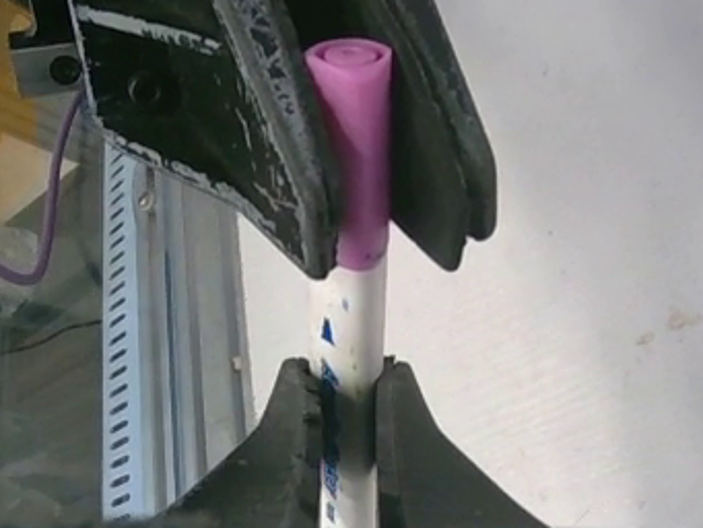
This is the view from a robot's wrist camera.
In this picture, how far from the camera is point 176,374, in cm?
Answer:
Around 44 cm
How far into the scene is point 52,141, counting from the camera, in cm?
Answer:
Around 63 cm
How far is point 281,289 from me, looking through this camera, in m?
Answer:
Around 0.40 m
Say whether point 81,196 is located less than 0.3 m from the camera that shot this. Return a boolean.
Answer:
False
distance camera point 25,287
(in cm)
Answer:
Around 60 cm
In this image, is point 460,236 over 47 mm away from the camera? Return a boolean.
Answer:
True
